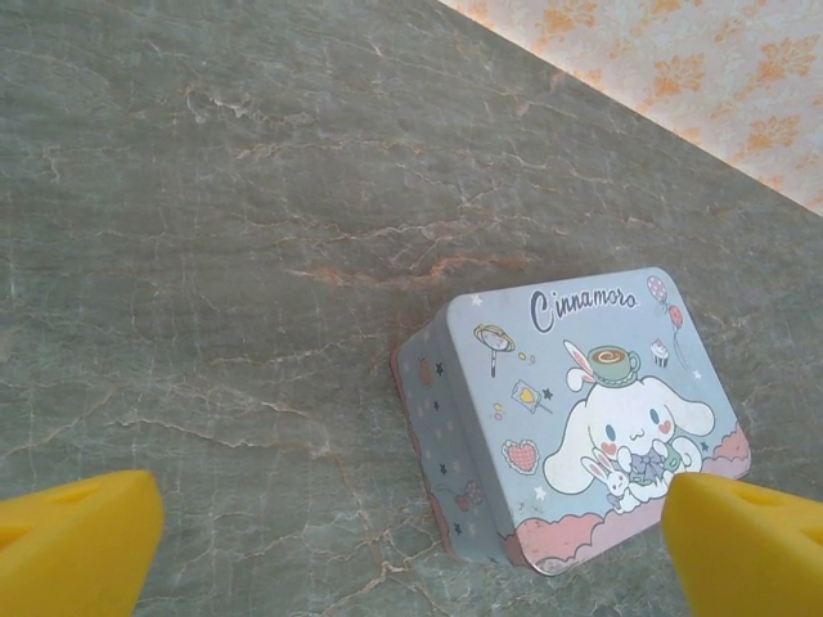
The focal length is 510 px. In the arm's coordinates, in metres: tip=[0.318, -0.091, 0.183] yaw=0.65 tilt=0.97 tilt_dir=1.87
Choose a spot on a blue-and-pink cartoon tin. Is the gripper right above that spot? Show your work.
Blue-and-pink cartoon tin: pixel (561, 399)
Spot straight below the gripper: (249, 525)
Offset right in the picture ≈ 0.127 m
Offset up in the picture ≈ 0.056 m
Picture right, in the arm's axes = (cos(yaw), sin(yaw)) = (cos(0.65), sin(0.65)) = (0.796, 0.605)
Picture up, in the arm's axes = (-sin(yaw), cos(yaw)) = (-0.605, 0.796)
Move = offset right · picture right + offset up · picture up = 0.127 · (0.796, 0.605) + 0.056 · (-0.605, 0.796) = (0.067, 0.121) m
Target = tip + move = (0.318, -0.091) + (0.067, 0.121) = (0.385, 0.030) m
Length of the move = √(0.067² + 0.121²) = 0.138 m
Lined up (within 0.02 m)? 0.138 ≥ 0.02, so no
